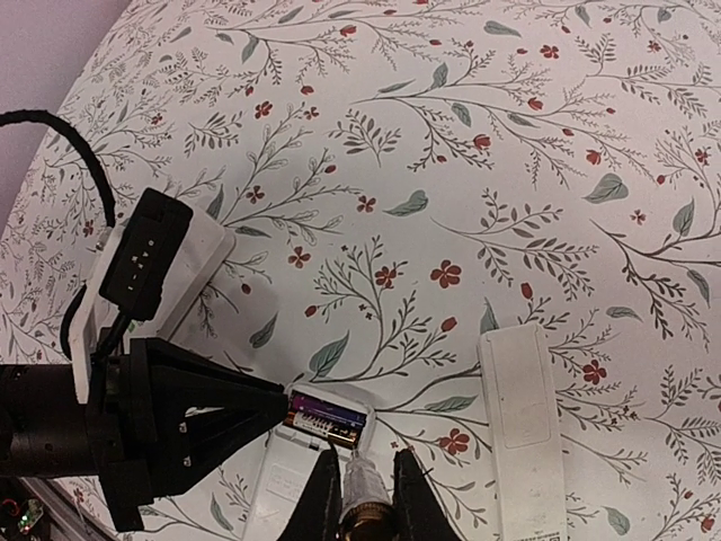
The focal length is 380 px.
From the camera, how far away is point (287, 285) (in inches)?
9.48

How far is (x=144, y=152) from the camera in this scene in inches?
12.35

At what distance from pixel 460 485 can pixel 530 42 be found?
1.043 feet

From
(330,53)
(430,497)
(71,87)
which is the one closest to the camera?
(430,497)

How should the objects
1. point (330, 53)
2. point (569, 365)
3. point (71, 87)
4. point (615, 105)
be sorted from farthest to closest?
point (71, 87)
point (330, 53)
point (615, 105)
point (569, 365)

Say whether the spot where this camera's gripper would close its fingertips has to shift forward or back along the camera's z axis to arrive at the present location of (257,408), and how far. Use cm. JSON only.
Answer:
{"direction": "forward", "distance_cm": 9.1}

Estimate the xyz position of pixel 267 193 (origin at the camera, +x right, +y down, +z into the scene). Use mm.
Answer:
(-67, -53, 264)

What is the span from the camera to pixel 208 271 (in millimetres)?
249

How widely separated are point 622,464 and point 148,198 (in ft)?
0.91

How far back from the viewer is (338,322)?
22.7 cm

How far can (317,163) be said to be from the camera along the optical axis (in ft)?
0.85

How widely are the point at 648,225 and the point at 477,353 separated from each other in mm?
139

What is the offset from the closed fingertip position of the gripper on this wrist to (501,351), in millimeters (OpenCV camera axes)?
(69, -11, 88)

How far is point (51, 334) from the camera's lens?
28.9 cm

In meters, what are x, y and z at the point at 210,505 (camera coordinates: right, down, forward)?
(-0.103, 0.160, 0.212)

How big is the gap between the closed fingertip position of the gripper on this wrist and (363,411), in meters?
0.11

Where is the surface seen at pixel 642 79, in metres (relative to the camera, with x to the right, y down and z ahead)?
(0.220, -0.148, 0.220)

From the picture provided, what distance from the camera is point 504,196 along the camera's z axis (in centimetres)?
22.3

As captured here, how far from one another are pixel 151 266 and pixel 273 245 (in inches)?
4.55

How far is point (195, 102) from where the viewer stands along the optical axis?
0.31 m

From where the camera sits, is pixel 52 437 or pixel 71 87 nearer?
pixel 52 437

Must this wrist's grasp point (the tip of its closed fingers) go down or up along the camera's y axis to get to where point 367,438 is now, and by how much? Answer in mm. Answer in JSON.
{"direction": "down", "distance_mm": 42}

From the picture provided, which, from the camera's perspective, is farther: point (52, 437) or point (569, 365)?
point (569, 365)

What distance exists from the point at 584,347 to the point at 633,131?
0.519 ft

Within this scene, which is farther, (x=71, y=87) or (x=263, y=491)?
(x=71, y=87)

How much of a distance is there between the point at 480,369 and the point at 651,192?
6.50 inches

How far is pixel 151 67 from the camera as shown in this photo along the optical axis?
35.8cm
